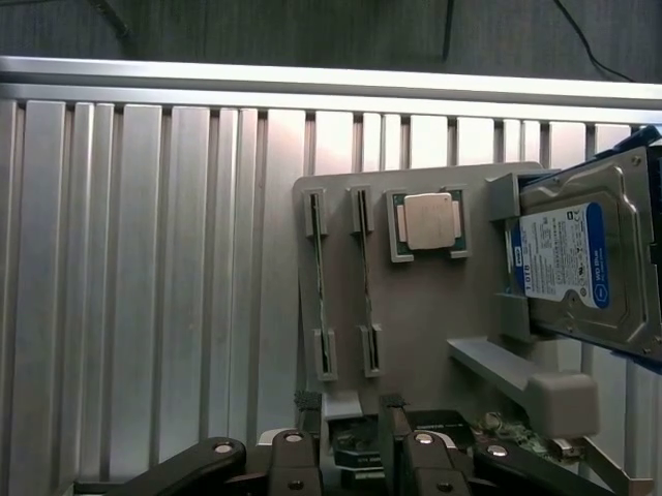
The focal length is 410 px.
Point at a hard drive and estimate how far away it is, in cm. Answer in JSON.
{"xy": [582, 245], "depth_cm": 23.3}
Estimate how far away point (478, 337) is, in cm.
33.2
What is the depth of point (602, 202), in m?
0.21
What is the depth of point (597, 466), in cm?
23.9
